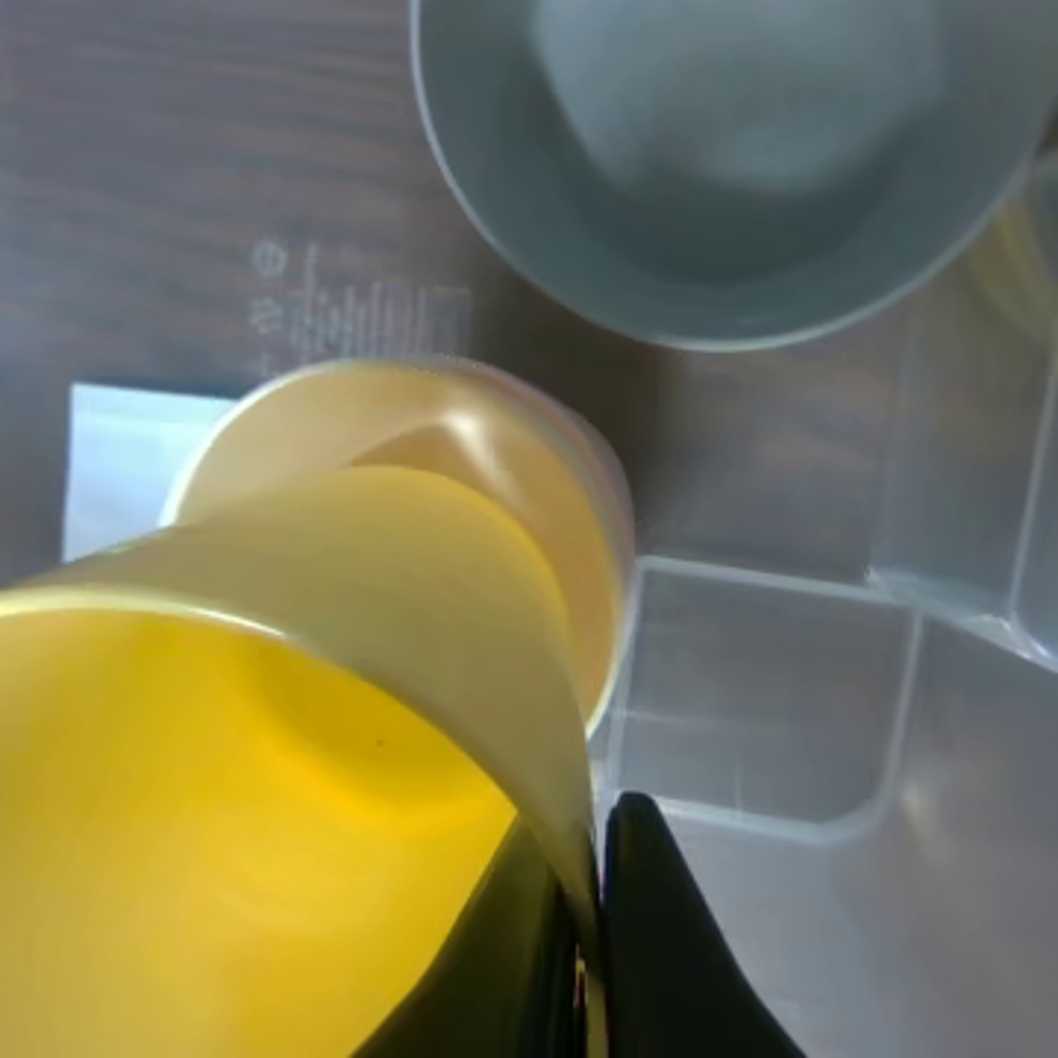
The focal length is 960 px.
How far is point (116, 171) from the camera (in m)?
0.26
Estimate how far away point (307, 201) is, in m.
0.26
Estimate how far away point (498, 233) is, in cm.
18.7
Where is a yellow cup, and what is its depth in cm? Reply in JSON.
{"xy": [121, 818], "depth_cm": 12.7}
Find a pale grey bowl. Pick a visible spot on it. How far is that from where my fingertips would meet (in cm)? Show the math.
Where the fingertips would meet: pixel (577, 875), depth ≈ 9.5 cm
Pale grey bowl: pixel (727, 163), depth ≈ 22.3 cm
Ahead = object depth − fingertip depth = 22.3 − 9.5 = 12.8 cm
Right of the fingertips ≈ 3.5 cm
Down from the fingertips ≈ -12.0 cm
Distance = √(ahead² + right² + down²) = √(12.8² + 3.5² + (-12.0)²) = 17.9 cm
